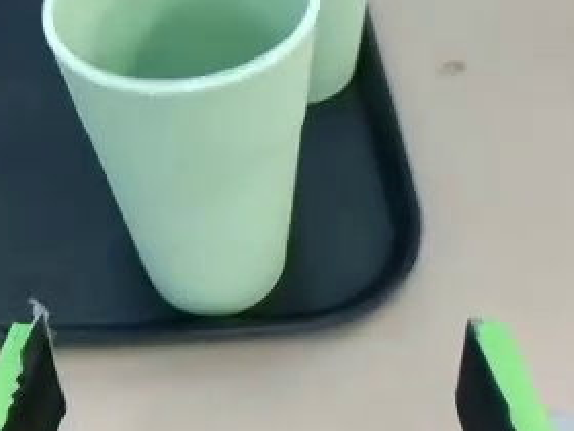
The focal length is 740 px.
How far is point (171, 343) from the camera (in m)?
0.322
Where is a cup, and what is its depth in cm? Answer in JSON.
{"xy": [181, 17], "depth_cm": 28.3}
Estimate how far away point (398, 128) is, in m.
0.375
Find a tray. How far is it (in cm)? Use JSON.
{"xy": [7, 220], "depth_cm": 36.9}
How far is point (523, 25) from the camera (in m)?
0.448
